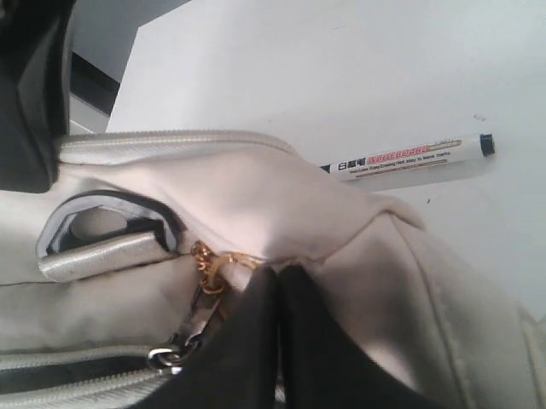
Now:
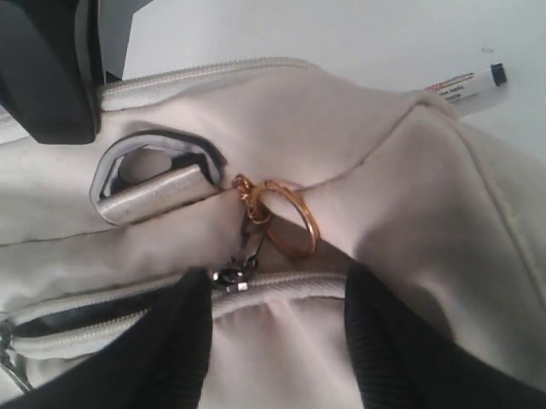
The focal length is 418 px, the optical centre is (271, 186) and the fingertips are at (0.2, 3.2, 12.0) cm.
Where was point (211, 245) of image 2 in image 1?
[157, 313]
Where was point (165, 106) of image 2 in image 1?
[126, 170]
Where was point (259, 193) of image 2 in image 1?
[220, 264]
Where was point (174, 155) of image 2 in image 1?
[130, 218]
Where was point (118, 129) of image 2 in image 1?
[75, 182]
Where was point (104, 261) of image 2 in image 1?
[39, 320]
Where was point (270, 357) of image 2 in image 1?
out of view
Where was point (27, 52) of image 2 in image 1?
out of view
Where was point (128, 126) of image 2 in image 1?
[85, 182]
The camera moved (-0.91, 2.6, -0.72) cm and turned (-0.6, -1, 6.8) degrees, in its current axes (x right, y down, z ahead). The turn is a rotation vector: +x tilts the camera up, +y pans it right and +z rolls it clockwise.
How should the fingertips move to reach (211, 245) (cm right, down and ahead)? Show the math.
Same point in image 1: (157, 313)
Lens distortion: small
With the camera's turn undone = (157, 313) rotated by (0.6, 1, -6.8) degrees = (181, 320)
Disparity in y = 320 - 245 = 75 px
Pixels from centre = 320 - 186 = 134 px
Depth = (focal length × move down - pixels from centre × move ahead) / disparity = (418 × 2.6 - 134 × (-0.72)) / 75 = (1086.8 - (-96.48)) / 75 = 1183.28 / 75 = 15.8 cm
Right of the camera = (x - centre x) × depth / focal length = (211 - 271) × 15.8 / 418 = -2.3 cm
Down from the camera = (y - centre y) × depth / focal length = (245 - 186) × 15.8 / 418 = 2.2 cm
From the fingertips = (right, down, depth) - fingertips = (-2.3, 2.2, 15.8) - (0.2, 3.2, 12.0) = (-2.5, -1.0, 3.8) cm
Between the fingers? no
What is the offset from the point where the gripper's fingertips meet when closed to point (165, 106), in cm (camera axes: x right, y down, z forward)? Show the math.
Same point in image 1: (126, 170)
Lens distortion: small
With the camera's turn undone = (126, 170) rotated by (0.6, 1, -6.8) degrees = (133, 182)
Disparity in y = 182 - 106 = 76 px
Pixels from centre = 182 - 186 = -4 px
Depth = (focal length × move down - pixels from centre × move ahead) / disparity = (418 × 2.6 - (-4) × (-0.72)) / 76 = (1086.8 - 2.88) / 76 = 1083.92 / 76 = 14.3 cm
Right of the camera = (x - centre x) × depth / focal length = (165 - 271) × 14.3 / 418 = -3.6 cm
Down from the camera = (y - centre y) × depth / focal length = (106 - 186) × 14.3 / 418 = -2.7 cm
From the fingertips = (right, down, depth) - fingertips = (-3.6, -2.7, 14.3) - (0.2, 3.2, 12.0) = (-3.8, -5.9, 2.3) cm
Between the fingers? no
